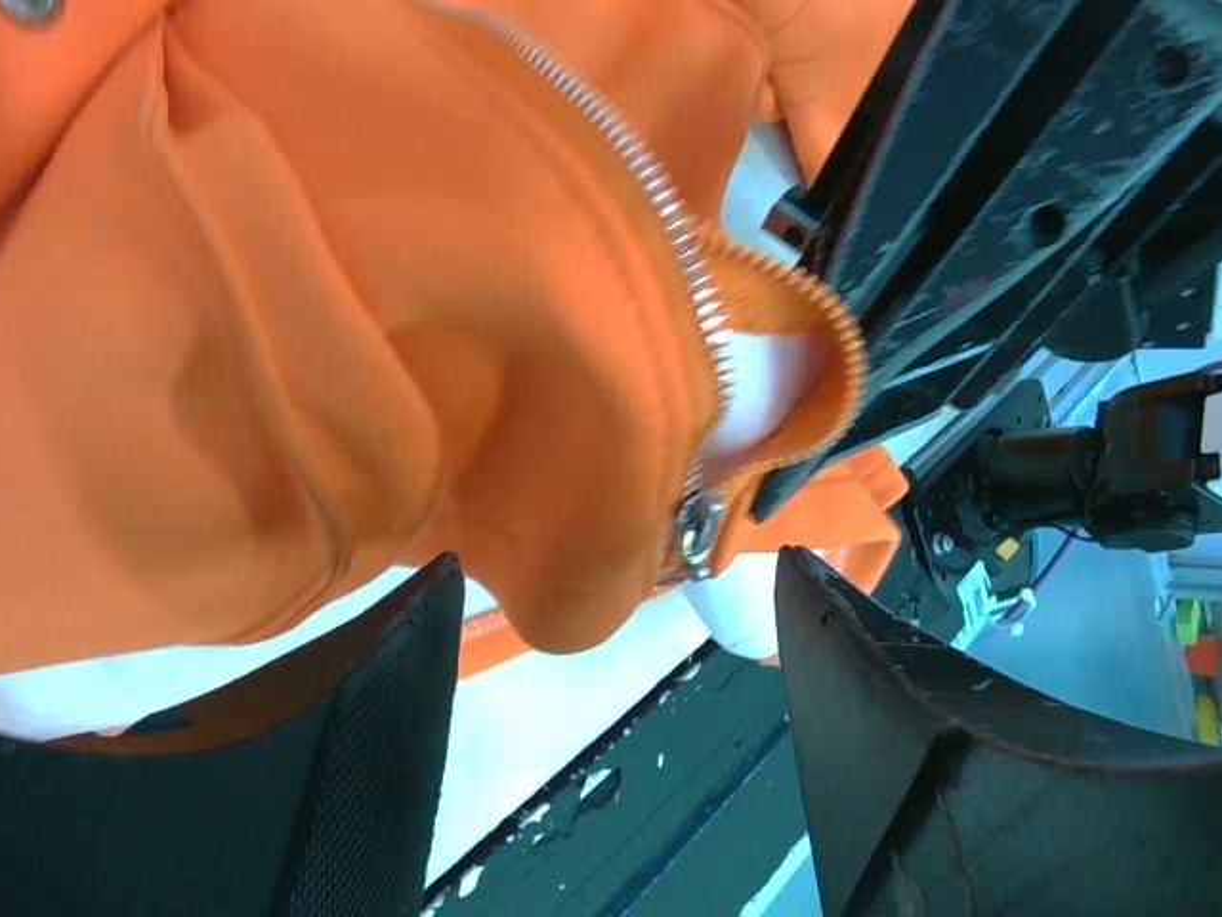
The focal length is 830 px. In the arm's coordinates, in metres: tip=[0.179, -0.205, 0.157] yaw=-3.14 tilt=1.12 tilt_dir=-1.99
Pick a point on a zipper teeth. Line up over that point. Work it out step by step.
Zipper teeth: pixel (692, 266)
Where the gripper would land: (624, 565)
Error right in the image ~ -0.006 m (measured parallel to the ground, though from here the point appears right of the landing spot)
Error up in the image ~ 0.048 m
Image right, in the arm's axes = (cos(yaw), sin(yaw)) = (cos(-3.14), sin(-3.14)) = (-1.000, -0.002)
Image up, in the arm's axes = (-sin(yaw), cos(yaw)) = (0.002, -1.000)
Move = error right * image right + error up * image up = -0.006 * (-1.000, -0.002) + 0.048 * (0.002, -1.000) = (0.006, -0.048) m
Goal = tip + move = (0.179, -0.205) + (0.006, -0.048) = (0.185, -0.253) m
Distance to move = sqrt(0.006**2 + (-0.048)**2) = 0.048 m
Lined up to begin with (within 0.02 m)? 0.048 >= 0.02, so no
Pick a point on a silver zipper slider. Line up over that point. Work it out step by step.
Silver zipper slider: pixel (697, 520)
Where the gripper would land: (624, 565)
Error right in the image ~ 0.014 m
Error up in the image ~ 0.008 m
Image right, in the arm's axes = (cos(yaw), sin(yaw)) = (cos(-3.14), sin(-3.14)) = (-1.000, -0.002)
Image up, in the arm's axes = (-sin(yaw), cos(yaw)) = (0.002, -1.000)
Move = error right * image right + error up * image up = 0.014 * (-1.000, -0.002) + 0.008 * (0.002, -1.000) = (-0.014, -0.008) m
Goal = tip + move = (0.179, -0.205) + (-0.014, -0.008) = (0.165, -0.213) m
Distance to move = sqrt((-0.014)**2 + (-0.008)**2) = 0.016 m
Lined up to begin with (within 0.02 m)? 0.016 < 0.02, so yes
